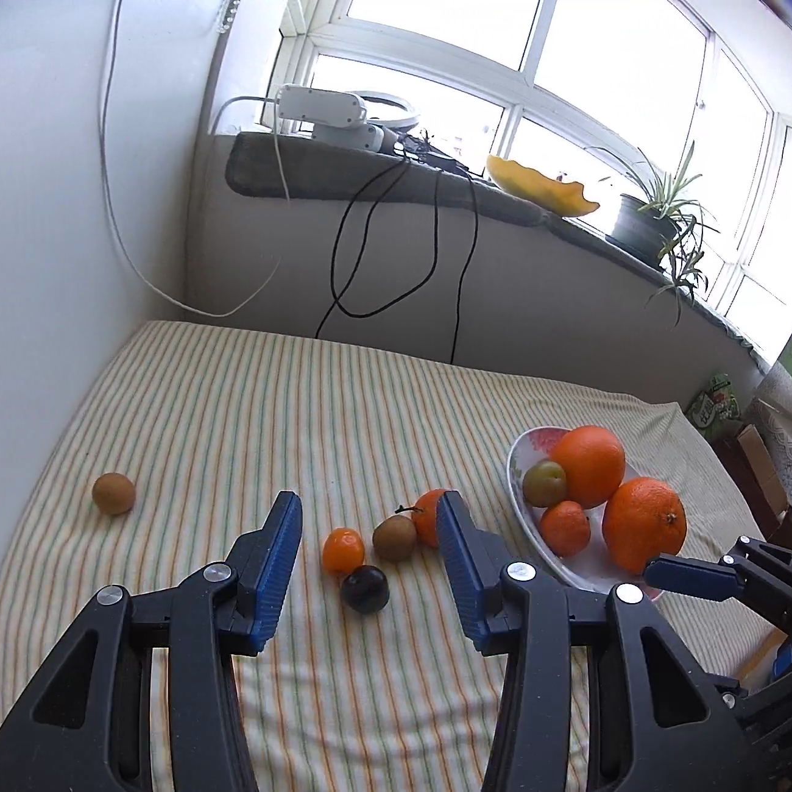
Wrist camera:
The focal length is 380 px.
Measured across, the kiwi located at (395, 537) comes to 2.7 centimetres.
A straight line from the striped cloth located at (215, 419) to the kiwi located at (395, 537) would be 15.5 centimetres long.
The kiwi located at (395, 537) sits 20.8 centimetres from the camera.
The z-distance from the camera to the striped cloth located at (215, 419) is 26.3 centimetres.
